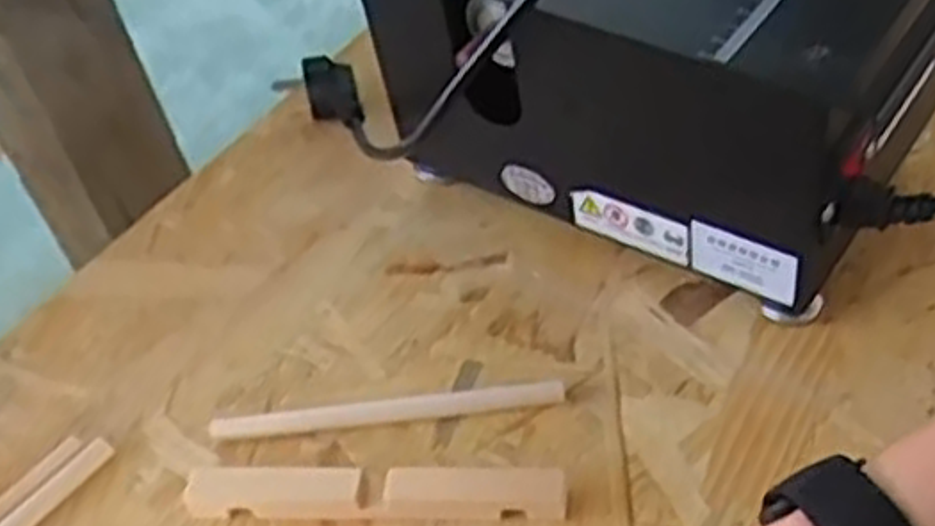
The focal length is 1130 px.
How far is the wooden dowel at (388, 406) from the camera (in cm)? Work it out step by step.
Edges: (208, 432), (566, 392)
Real size ≈ 15.4 cm
Apparent size = √((566 − 208)² + (432 − 392)²) = 360 px
Distance = focal length × real size ÷ apparent size = 1130 × 15.4 ÷ 360 = 48.3 cm
